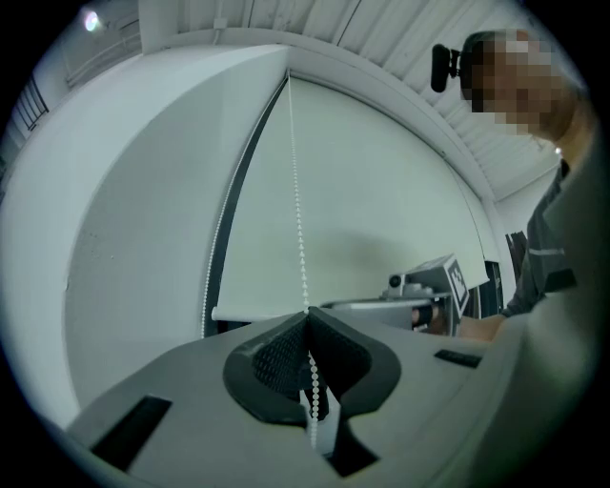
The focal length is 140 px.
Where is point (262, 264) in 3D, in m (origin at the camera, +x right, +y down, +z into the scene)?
(-0.079, 0.041, 0.252)

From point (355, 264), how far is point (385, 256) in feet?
0.330

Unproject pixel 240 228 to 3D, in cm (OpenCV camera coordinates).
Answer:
(-12.6, -2.6, 26.0)

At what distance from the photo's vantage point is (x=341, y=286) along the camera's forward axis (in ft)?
0.919

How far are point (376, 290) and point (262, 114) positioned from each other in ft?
2.204

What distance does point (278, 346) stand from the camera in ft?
0.226

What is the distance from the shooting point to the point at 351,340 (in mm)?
64

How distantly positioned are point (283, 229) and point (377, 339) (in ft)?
0.824

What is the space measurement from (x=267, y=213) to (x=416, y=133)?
157.2cm

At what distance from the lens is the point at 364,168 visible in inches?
17.30

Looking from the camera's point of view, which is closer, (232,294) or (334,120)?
(232,294)

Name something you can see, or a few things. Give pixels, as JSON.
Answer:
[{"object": "white bead chain", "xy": [300, 239]}]

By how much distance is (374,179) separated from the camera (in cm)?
43.3

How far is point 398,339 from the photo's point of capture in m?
0.057

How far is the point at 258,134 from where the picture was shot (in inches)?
14.14

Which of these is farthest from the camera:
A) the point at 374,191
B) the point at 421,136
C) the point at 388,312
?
the point at 421,136

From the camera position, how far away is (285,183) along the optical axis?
32.3 centimetres

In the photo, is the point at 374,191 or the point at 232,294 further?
the point at 374,191
